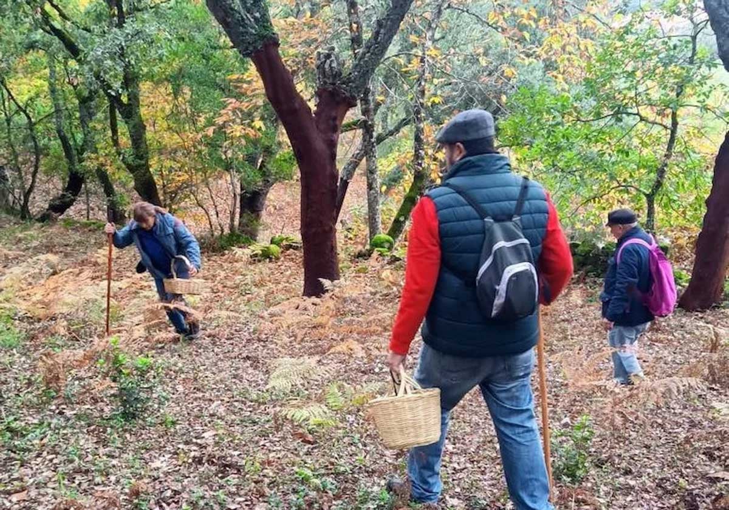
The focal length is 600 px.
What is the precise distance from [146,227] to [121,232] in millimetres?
492

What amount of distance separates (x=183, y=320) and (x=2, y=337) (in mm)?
2137

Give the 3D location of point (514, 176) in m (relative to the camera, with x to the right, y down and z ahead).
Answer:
(0.79, -0.41, 3.16)

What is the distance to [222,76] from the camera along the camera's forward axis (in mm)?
14281

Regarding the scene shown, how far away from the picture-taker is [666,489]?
389 centimetres

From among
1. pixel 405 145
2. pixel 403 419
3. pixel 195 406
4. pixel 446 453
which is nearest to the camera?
pixel 403 419

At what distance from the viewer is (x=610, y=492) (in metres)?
3.90

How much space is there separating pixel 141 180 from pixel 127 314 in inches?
306

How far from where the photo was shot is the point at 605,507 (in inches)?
147

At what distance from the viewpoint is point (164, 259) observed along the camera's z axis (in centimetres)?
729

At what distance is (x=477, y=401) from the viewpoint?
5.68 meters

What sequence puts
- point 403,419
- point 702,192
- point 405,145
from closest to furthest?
point 403,419 → point 702,192 → point 405,145

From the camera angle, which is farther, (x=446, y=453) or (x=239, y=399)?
(x=239, y=399)

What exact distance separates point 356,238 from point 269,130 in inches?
146

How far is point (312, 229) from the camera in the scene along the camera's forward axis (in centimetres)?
906

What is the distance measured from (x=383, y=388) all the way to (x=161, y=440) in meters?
1.95

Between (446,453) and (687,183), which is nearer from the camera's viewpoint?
(446,453)

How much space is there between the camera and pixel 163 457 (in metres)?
4.43

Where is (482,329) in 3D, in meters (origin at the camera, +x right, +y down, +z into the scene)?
(0.60, 0.38, 3.05)

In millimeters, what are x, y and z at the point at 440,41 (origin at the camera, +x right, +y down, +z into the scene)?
(2116, -5927, 16594)

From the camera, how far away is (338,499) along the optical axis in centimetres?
388

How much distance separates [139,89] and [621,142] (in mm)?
10786

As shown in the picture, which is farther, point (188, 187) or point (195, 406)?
point (188, 187)
